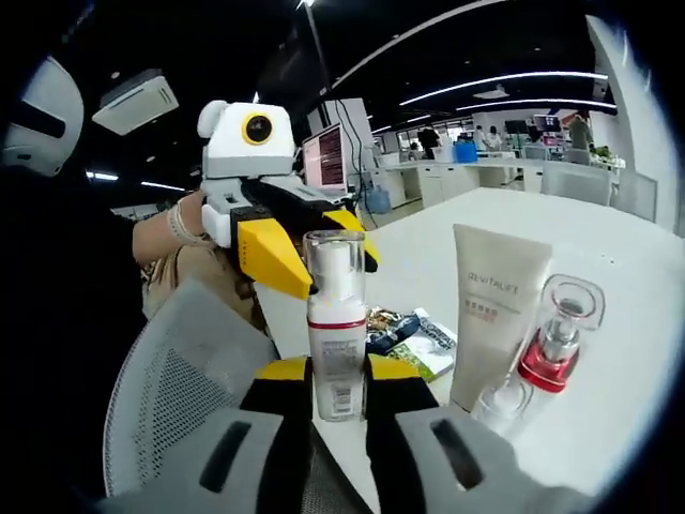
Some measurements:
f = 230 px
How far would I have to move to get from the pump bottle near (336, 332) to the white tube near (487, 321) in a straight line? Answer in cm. 8.6 cm
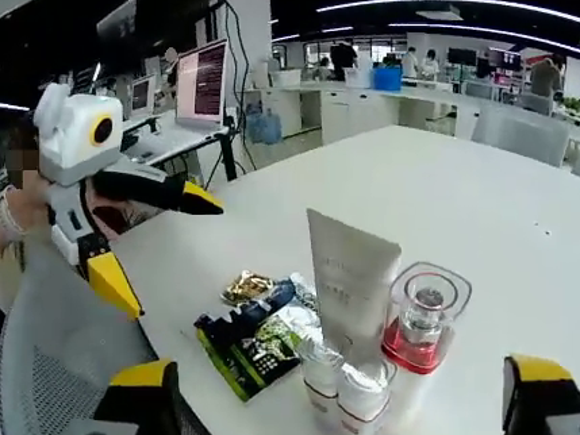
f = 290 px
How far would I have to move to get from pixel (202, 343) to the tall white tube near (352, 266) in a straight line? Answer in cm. 23.8 cm
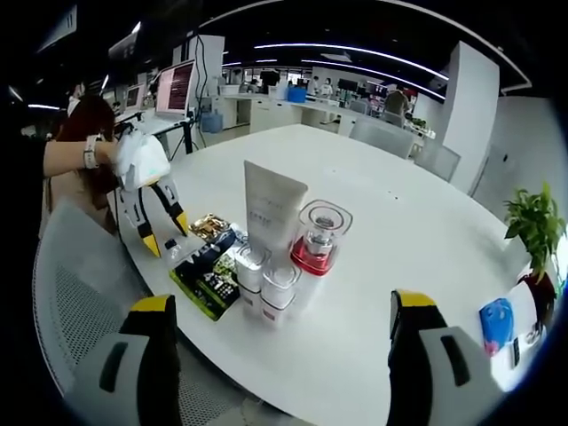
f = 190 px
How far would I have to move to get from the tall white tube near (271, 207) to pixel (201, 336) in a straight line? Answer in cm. 19.1 cm
